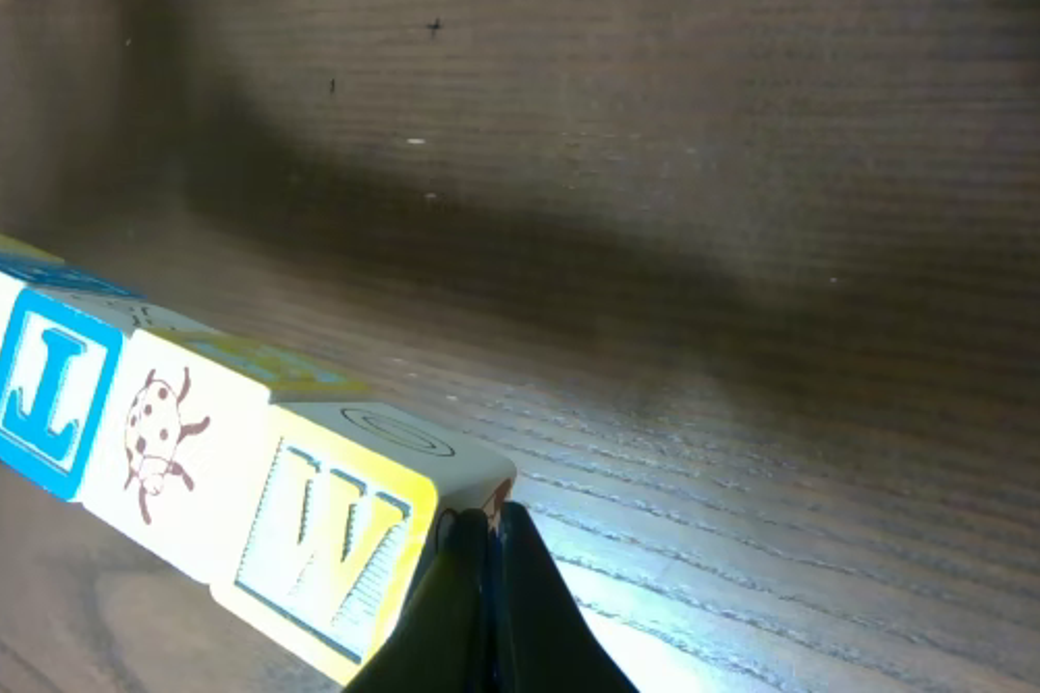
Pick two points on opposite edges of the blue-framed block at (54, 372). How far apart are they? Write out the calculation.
Physical size ~ 3.0 cm
Edges: (23, 473), (73, 311)
Apparent size = sqrt((73 - 23)**2 + (473 - 311)**2) = 170 px
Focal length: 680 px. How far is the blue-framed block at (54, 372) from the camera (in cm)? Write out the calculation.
Depth = focal length * physical size / apparent size = 680 * 3.0 / 170 = 12.0 cm
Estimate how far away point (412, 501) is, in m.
0.09
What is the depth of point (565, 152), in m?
0.18
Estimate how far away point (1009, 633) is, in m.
0.13
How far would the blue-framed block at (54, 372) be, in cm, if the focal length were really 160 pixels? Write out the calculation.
Depth = focal length * physical size / apparent size = 160 * 3.0 / 170 = 2.8 cm
